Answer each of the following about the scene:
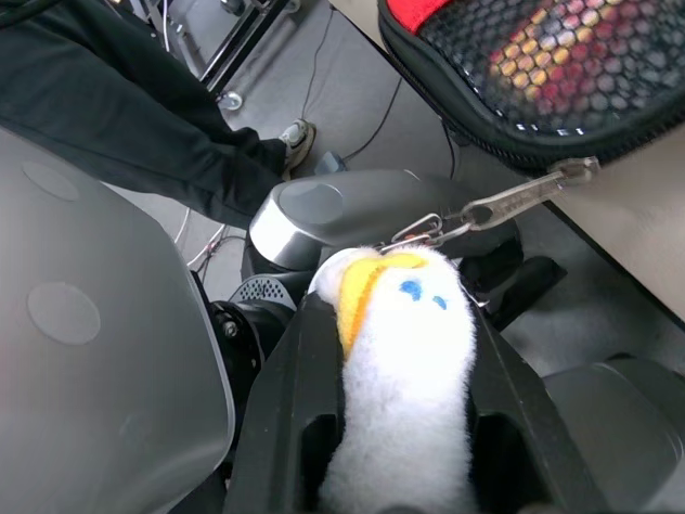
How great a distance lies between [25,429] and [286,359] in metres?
0.063

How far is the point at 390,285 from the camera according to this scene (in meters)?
0.073

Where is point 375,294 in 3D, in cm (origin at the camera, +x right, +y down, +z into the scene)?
(0.6, 0.6, 7.2)

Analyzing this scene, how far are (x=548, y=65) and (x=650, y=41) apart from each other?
0.089 feet

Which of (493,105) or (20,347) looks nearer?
(20,347)

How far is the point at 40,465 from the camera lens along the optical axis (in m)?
0.084

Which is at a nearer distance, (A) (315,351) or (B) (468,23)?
(A) (315,351)

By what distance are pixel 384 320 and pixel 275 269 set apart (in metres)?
0.242

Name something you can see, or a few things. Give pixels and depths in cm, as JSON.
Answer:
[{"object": "fluffy toy charm", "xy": [403, 356], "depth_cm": 6.5}]

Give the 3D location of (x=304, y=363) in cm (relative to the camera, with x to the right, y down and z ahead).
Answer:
(-0.6, 1.7, 6.7)

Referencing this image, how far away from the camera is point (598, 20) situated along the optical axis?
13.3 centimetres

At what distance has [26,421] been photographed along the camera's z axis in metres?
0.087

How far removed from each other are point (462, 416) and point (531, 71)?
0.414 ft

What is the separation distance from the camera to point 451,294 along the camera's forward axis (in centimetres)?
7.3

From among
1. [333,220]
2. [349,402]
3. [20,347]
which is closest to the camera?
[349,402]

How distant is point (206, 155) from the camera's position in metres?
0.880

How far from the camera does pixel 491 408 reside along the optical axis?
2.38 inches

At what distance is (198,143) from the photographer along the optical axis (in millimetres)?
861
